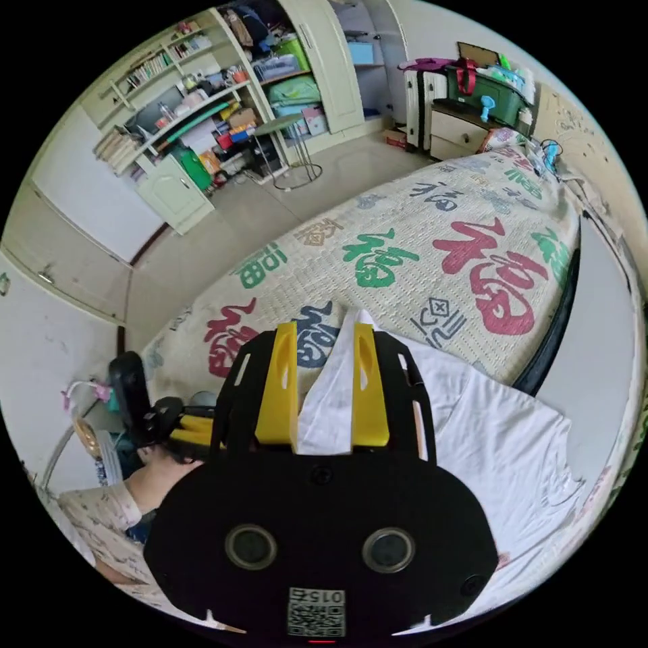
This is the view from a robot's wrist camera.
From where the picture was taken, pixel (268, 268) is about 9.3 in away.
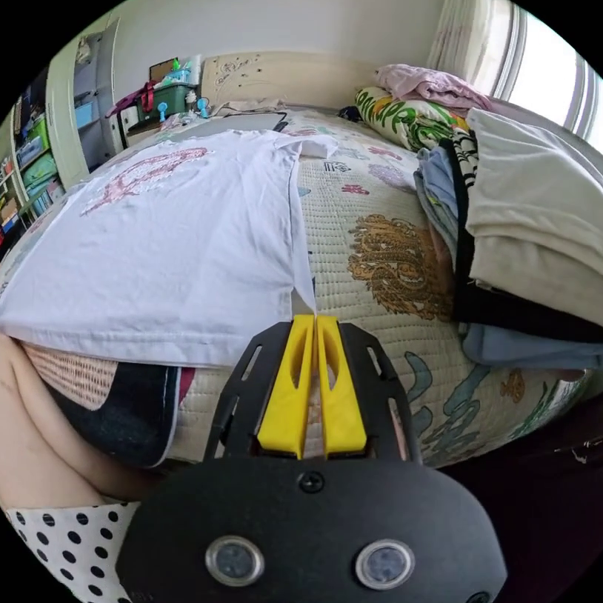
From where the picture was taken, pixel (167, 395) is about 4.4 in away.
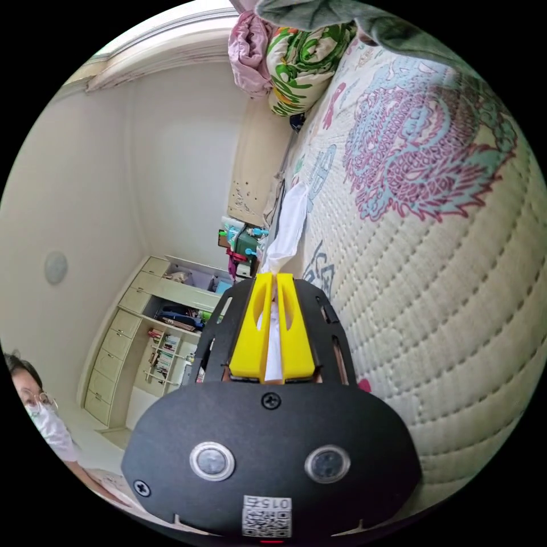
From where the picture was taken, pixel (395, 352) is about 2.4 in away.
